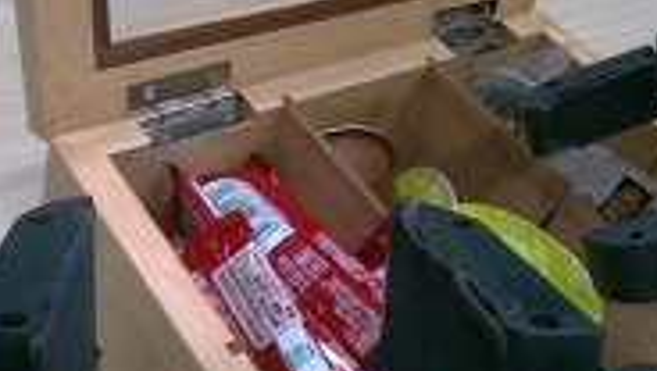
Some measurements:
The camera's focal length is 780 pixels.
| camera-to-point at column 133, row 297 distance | 19.6cm. |
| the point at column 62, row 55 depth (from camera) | 20.5cm. |
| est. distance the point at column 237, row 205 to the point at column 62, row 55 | 6.8cm. |
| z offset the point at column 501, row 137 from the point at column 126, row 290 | 8.7cm. |
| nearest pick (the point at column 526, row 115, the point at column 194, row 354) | The point at column 194, row 354. |
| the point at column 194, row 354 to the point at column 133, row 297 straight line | 2.7cm. |
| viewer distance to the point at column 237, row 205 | 23.6cm. |
